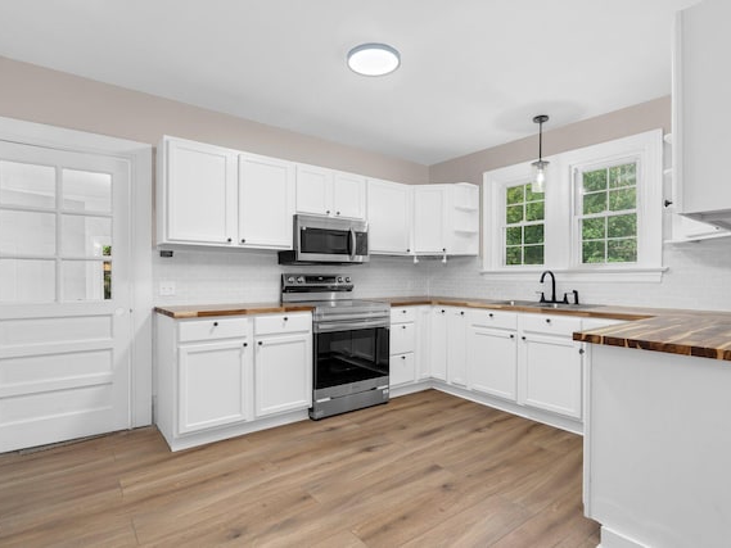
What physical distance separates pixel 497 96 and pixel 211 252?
104 inches

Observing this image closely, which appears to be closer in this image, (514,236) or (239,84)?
(239,84)

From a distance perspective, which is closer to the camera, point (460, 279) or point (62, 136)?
point (62, 136)

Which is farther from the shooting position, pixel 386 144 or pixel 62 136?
pixel 386 144

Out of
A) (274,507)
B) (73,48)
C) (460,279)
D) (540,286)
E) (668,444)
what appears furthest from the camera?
(460,279)

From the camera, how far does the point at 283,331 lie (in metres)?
3.09

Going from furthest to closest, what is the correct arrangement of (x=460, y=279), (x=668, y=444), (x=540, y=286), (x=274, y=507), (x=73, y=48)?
1. (x=460, y=279)
2. (x=540, y=286)
3. (x=73, y=48)
4. (x=274, y=507)
5. (x=668, y=444)

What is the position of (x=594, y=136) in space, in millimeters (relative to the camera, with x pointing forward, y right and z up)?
(3532, 2006, 1206)

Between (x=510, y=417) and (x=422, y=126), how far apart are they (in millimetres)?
2709

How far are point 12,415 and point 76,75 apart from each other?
93.2 inches

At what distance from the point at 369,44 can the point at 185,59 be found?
1.22 m

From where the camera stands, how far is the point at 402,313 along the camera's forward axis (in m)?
3.86

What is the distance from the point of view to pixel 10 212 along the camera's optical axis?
263cm

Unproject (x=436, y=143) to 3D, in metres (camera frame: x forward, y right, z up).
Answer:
(4.25, 0.75, 1.39)

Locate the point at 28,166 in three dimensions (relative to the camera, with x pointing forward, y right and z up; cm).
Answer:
(269, -228, 73)

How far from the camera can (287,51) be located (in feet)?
8.30

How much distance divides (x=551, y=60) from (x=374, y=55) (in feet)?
3.82

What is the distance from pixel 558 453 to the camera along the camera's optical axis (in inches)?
104

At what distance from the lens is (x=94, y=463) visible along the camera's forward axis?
2463 mm

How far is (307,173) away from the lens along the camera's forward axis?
3578 mm

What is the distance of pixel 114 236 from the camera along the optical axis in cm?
298

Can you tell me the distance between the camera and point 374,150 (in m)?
4.48

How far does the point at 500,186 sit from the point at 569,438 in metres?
2.57
